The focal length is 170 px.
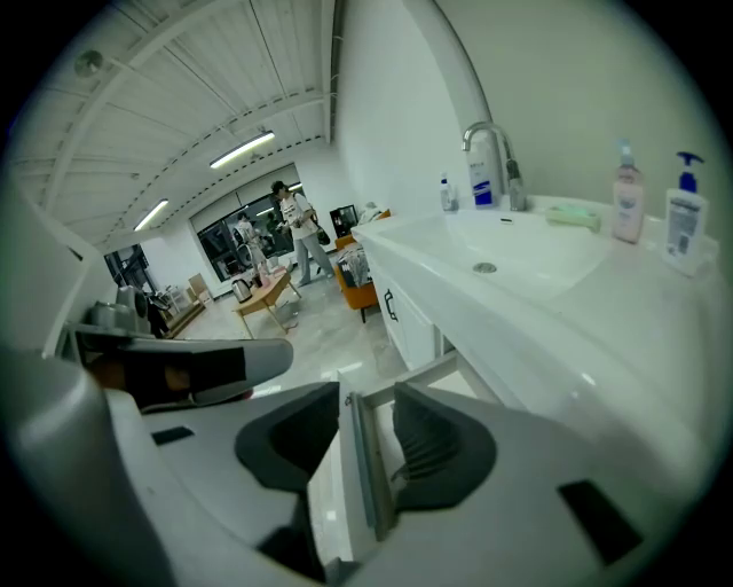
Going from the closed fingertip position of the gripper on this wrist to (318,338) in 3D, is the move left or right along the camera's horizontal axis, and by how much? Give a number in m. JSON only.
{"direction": "left", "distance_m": 0.418}

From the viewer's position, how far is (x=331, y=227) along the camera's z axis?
3.941 metres

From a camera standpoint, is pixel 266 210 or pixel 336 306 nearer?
pixel 336 306

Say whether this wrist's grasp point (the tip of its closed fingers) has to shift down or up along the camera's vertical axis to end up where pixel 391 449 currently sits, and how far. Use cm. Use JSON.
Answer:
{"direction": "down", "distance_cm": 22.5}

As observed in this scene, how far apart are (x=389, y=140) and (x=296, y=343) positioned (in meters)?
1.805

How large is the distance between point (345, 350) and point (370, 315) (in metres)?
0.402

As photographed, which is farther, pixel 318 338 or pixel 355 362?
pixel 318 338

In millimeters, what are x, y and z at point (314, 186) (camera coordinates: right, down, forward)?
(-1254, -2520, 3484)

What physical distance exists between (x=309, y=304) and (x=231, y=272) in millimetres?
3573

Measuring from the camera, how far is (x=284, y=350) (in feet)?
0.356

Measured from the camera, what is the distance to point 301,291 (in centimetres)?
249.2

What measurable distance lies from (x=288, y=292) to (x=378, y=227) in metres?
2.389

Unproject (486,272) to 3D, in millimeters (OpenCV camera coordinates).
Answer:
(313, -65, 411)

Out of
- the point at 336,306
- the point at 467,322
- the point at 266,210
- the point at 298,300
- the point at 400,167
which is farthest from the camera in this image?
the point at 266,210

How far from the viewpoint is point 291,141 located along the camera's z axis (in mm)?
2836

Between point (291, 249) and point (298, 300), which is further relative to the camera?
point (291, 249)

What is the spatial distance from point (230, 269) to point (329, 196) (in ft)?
10.524

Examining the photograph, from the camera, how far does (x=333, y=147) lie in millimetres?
3166

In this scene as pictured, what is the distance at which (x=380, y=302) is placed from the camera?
2.996ft

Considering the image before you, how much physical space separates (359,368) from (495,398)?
914 mm

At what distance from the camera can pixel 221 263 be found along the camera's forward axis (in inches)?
148.00

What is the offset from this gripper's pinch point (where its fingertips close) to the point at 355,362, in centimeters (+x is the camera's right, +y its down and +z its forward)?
(-8.1, 38.1, 97.9)

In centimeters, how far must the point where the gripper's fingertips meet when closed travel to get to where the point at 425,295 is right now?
12.3

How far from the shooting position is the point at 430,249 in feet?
2.049

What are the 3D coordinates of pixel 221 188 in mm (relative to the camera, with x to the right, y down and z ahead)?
(-3545, -2590, 3010)

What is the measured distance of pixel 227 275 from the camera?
154.18 inches

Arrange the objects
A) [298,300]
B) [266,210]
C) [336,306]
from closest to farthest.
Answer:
[336,306] < [298,300] < [266,210]
